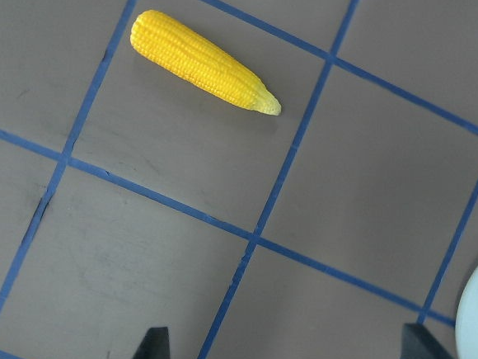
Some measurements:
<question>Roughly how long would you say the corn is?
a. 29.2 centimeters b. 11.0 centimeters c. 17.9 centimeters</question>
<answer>c</answer>
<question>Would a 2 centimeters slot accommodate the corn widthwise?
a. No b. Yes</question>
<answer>a</answer>
